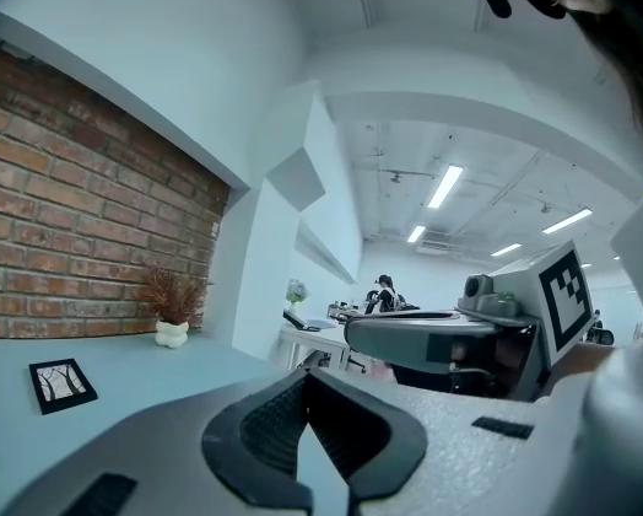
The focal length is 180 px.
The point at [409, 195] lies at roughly 3.46 meters from the camera.
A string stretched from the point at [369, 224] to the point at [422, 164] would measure 2.44 meters.
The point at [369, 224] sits 4.94 meters from the camera.
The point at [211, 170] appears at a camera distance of 0.65 meters.
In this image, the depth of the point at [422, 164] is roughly 2.58 meters.
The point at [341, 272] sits 3.43 meters from the camera.
